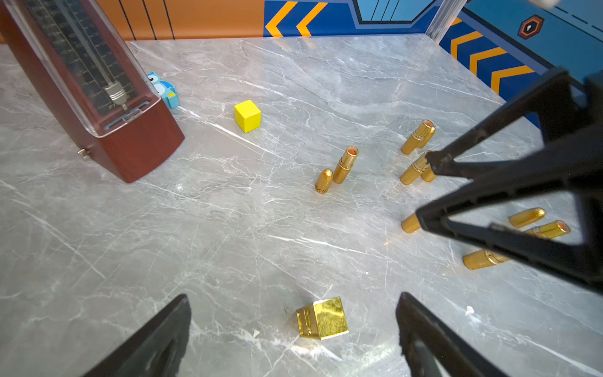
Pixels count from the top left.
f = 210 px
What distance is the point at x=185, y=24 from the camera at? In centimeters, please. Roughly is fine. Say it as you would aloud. forty-five centimetres
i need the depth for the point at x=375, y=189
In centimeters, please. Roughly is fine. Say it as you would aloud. thirty-two centimetres
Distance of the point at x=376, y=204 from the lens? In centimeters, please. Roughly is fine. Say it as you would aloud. thirty centimetres
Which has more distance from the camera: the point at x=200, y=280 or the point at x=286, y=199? the point at x=286, y=199
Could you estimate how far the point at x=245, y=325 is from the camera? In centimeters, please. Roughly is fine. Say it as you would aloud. twenty-one centimetres
